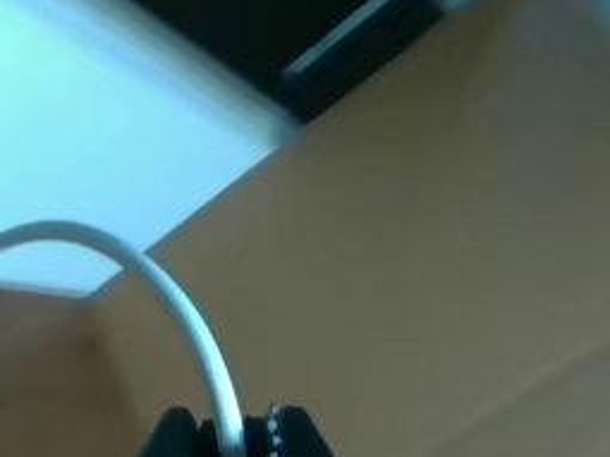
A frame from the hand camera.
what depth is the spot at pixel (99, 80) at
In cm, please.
71.1 cm

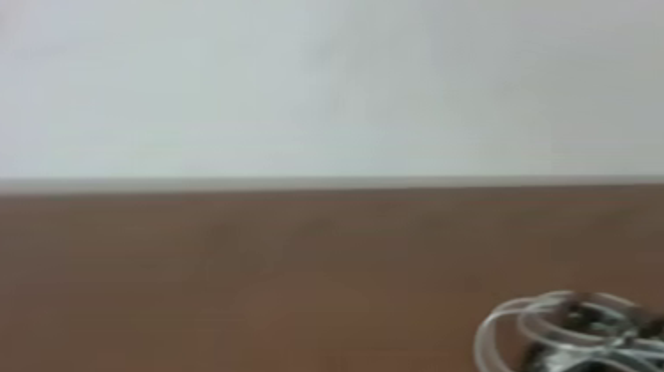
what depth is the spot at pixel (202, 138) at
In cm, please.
60.9 cm

